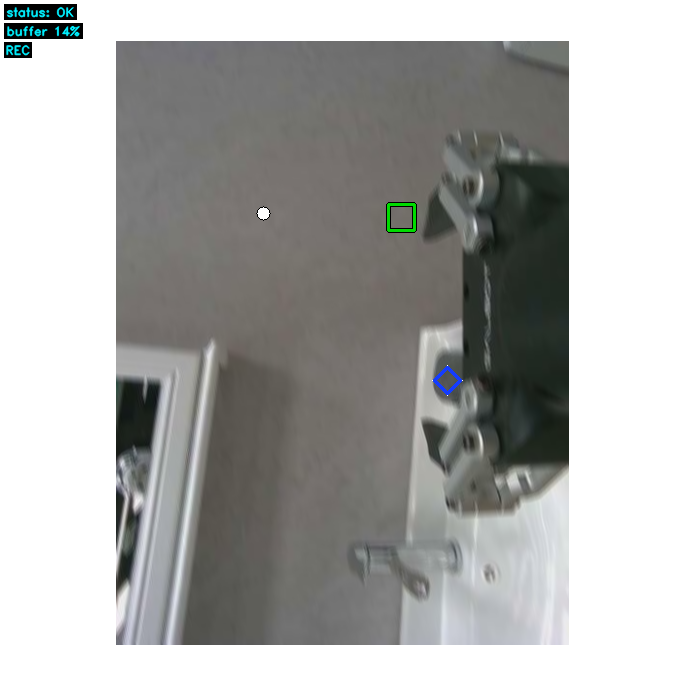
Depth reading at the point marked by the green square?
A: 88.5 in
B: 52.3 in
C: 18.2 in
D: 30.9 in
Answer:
D
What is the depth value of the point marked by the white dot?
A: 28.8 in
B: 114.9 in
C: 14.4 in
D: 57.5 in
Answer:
A
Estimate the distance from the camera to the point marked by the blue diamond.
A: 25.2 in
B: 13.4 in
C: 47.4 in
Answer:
A
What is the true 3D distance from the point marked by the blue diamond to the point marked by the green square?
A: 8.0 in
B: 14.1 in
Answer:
B
